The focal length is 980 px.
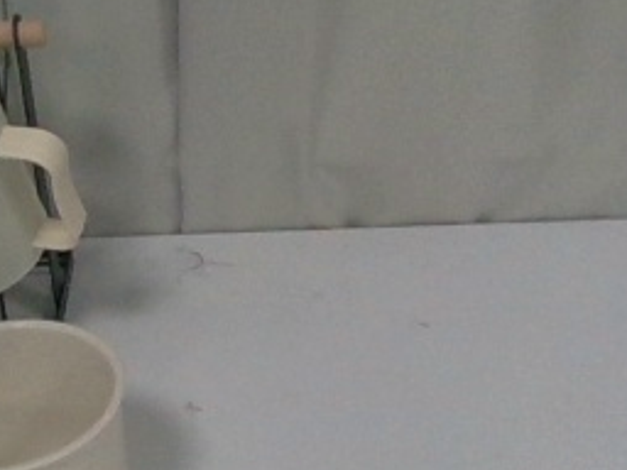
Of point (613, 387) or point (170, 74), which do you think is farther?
point (170, 74)

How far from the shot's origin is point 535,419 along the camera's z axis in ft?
1.65

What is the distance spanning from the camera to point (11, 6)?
1.728 ft

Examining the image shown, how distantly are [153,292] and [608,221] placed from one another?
1.016ft

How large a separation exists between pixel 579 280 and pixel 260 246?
198mm

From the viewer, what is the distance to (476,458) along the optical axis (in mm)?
477

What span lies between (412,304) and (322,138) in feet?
0.38

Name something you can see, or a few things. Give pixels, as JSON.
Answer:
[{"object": "cup", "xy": [23, 458]}]

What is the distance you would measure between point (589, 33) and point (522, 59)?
0.129ft

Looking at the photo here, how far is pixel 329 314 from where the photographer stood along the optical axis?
0.57 meters

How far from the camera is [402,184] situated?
0.64 meters

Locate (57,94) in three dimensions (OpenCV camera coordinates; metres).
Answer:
(-0.151, -0.083, 0.564)

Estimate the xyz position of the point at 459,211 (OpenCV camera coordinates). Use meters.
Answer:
(0.095, -0.015, 0.658)

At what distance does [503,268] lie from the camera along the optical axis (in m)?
0.62

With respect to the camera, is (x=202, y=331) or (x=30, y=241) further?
(x=202, y=331)

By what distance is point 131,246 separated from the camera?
2.069 ft

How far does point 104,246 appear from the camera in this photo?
630 mm
